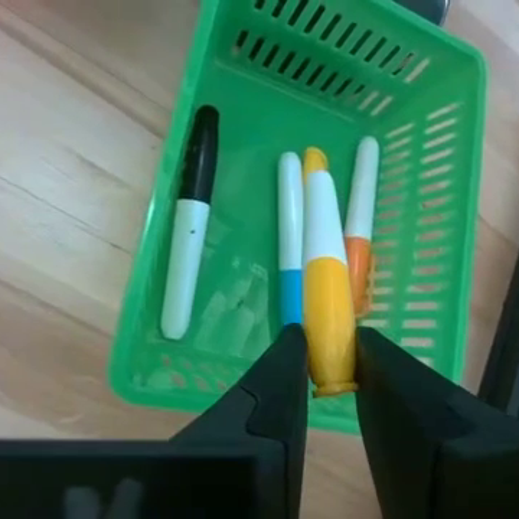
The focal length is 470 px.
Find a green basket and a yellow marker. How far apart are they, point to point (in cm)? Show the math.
Green basket: at (320, 72), depth ≈ 20.1 cm
Yellow marker: at (327, 307), depth ≈ 10.6 cm
Difference in the image plane ≈ 9.2 cm
Depth difference = 20.1 - 10.6 = 9.5 cm
Distance = √(difference in the image plane² + depth difference²) = √(9.2² + 9.5²) = 13.2 cm
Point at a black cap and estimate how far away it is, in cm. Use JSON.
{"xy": [199, 167], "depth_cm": 17.5}
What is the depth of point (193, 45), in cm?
13.6
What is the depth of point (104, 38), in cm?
18.1
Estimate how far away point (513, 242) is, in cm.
25.6
